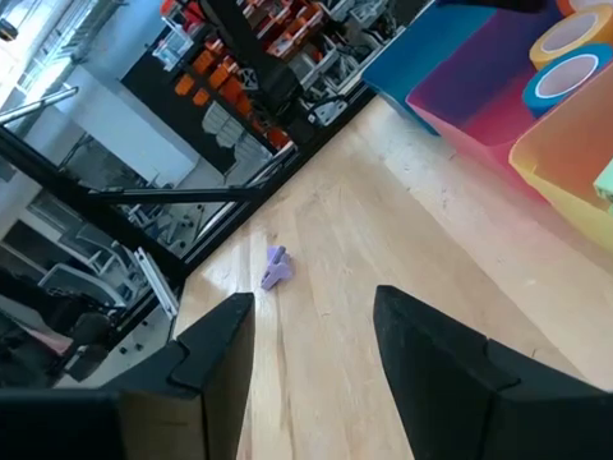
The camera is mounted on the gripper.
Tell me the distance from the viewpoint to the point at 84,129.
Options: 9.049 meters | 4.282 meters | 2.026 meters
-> 4.282 meters
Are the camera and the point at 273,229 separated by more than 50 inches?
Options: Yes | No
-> No
